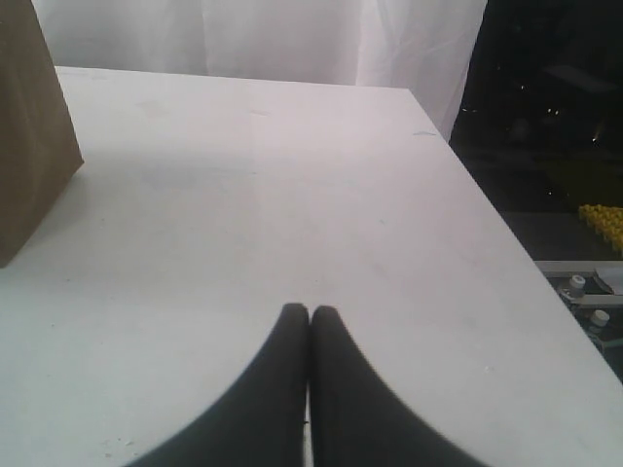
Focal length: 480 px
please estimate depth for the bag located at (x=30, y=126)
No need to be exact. 377 millimeters
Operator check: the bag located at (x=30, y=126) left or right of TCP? left
